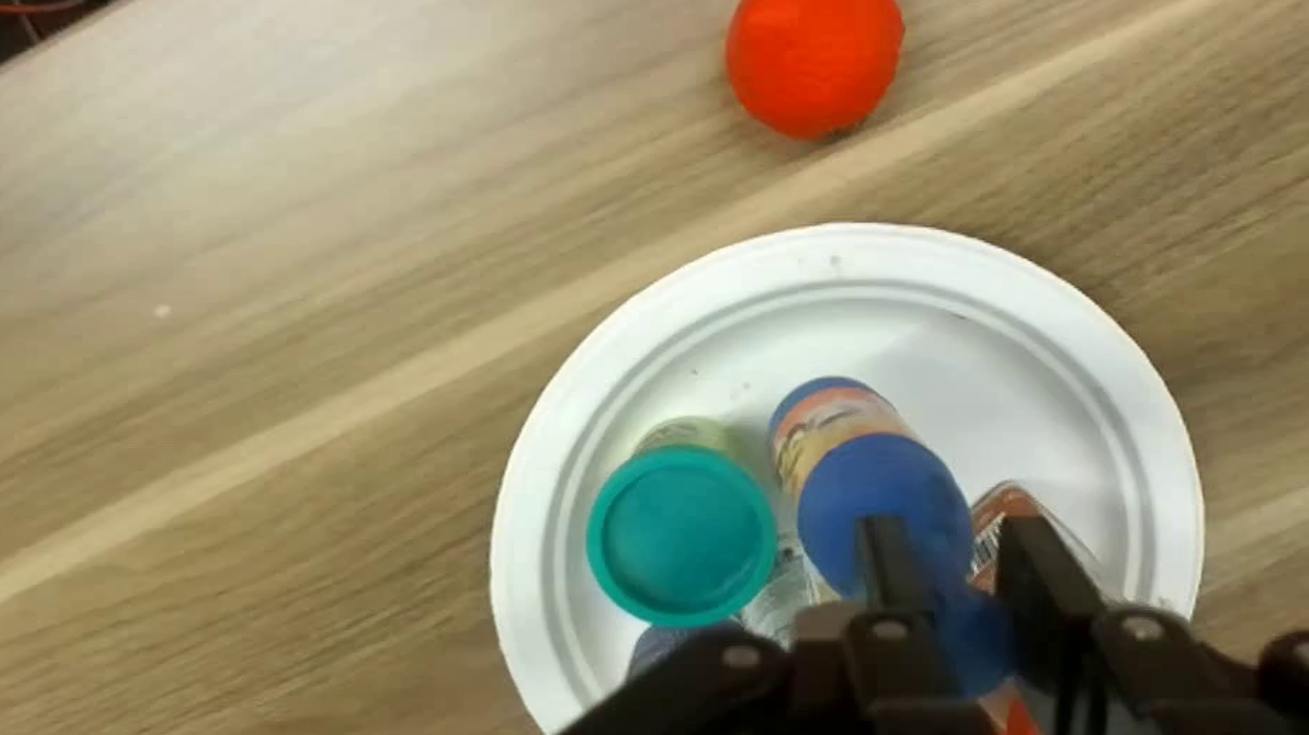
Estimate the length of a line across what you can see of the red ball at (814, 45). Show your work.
Actual size ≈ 4.3 cm
Opposite edges: (740, 2), (888, 88)
Size in pixels = √((888 - 740)² + (88 - 2)²) = 171 px
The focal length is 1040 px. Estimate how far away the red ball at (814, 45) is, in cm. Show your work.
Distance from the camera = focal length × actual size / size in pixels = 1040 × 4.3 / 171 = 26.2 cm
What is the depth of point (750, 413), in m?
0.32
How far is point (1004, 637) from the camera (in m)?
0.17
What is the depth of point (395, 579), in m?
0.34
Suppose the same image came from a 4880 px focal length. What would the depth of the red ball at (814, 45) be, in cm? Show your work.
Distance from the camera = focal length × actual size / size in pixels = 4880 × 4.3 / 171 = 122.7 cm
